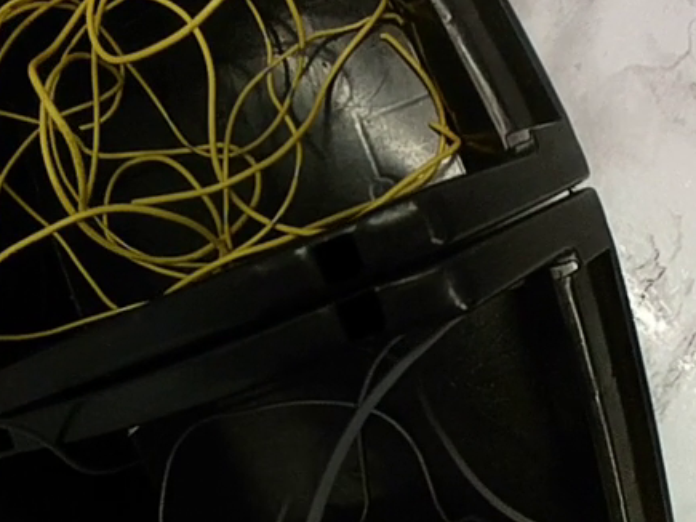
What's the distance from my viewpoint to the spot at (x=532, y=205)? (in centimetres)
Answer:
Estimated at 10 centimetres.
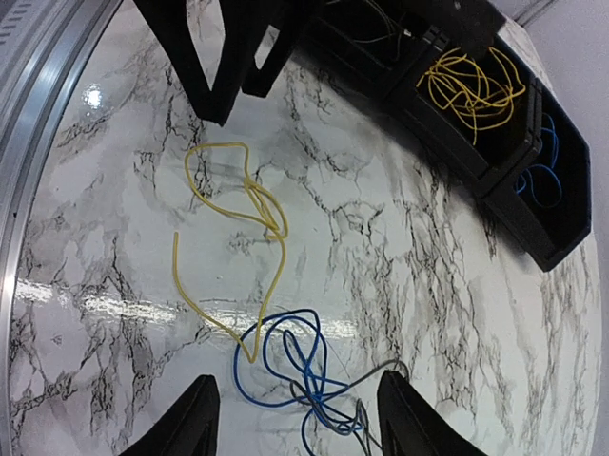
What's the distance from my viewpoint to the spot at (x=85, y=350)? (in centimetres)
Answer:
Estimated at 16 centimetres.
